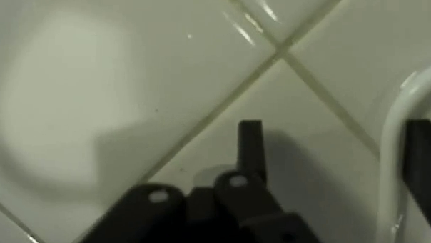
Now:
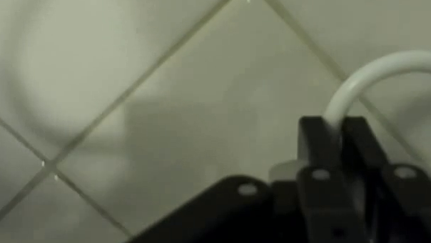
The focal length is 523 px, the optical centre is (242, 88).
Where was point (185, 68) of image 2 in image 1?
[211, 149]
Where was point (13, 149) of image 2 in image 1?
[18, 238]
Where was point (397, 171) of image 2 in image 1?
on the gripper
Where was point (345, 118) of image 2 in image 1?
moved
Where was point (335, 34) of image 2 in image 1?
[377, 110]
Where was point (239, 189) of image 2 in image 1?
on the gripper
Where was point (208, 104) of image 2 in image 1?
hidden
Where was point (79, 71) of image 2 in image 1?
[93, 153]
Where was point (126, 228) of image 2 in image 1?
out of view
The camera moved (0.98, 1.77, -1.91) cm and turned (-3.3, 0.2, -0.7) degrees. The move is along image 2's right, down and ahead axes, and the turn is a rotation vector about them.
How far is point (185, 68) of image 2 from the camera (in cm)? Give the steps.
Match in image 1: (211, 149)
Lens distortion: small
With the camera's turn undone = (211, 149) rotated by (3.3, -0.2, 0.7) degrees = (209, 118)
Parallax in y = 118 - 68 = 50 px
Pixels from centre = 118 - 88 = 30 px
Depth = (focal length · move down - pixels from centre · move ahead) / parallax = (523 · 1.77 - 30 · (-1.91)) / 50 = (925.71 - (-57.3)) / 50 = 983.01 / 50 = 19.7 cm
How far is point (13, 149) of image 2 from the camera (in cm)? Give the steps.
Match in image 1: (18, 238)
Lens distortion: small
With the camera's turn undone = (18, 238) rotated by (3.3, -0.2, 0.7) degrees = (17, 203)
Parallax in y = 203 - 149 = 54 px
Pixels from centre = 203 - 88 = 115 px
Depth = (focal length · move down - pixels from centre · move ahead) / parallax = (523 · 1.77 - 115 · (-1.91)) / 54 = (925.71 - (-219.65)) / 54 = 1145.36 / 54 = 21.2 cm
